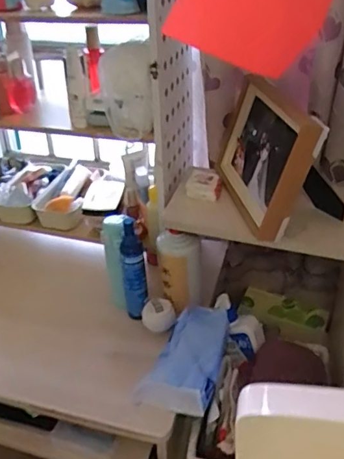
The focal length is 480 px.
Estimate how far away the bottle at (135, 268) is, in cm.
84.5
